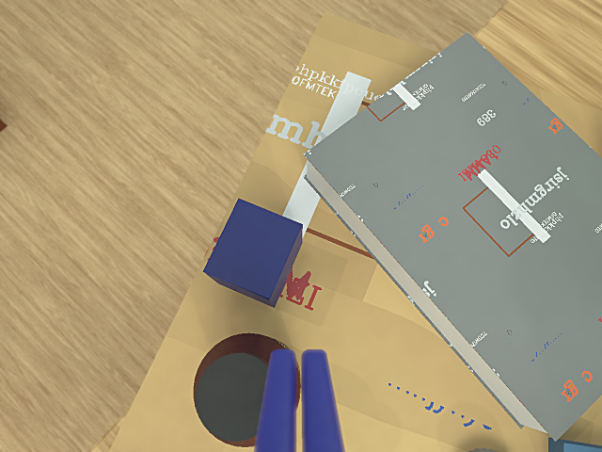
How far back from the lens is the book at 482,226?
25 centimeters
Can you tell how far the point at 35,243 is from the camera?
117 centimeters
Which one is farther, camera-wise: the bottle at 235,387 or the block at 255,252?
The block
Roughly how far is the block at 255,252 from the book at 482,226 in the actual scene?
13 centimeters
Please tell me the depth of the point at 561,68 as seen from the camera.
32 centimeters
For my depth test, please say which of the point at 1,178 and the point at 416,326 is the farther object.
The point at 1,178
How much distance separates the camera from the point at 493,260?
24 centimeters
